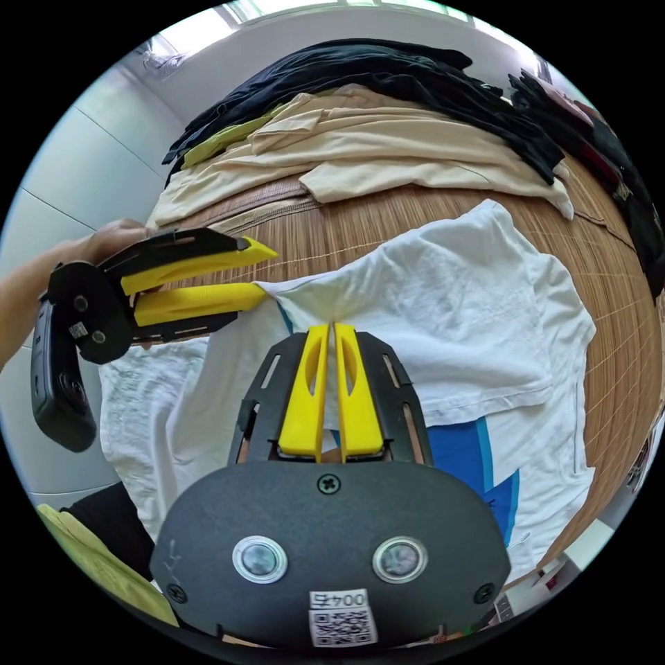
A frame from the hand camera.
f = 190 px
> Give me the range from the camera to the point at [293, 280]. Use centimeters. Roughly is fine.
20 cm
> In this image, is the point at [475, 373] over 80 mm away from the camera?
yes
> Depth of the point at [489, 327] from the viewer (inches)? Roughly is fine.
6 in
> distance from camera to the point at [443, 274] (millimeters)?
172 mm
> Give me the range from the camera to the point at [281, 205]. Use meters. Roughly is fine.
0.24 m
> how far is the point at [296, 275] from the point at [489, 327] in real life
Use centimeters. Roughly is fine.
22 cm
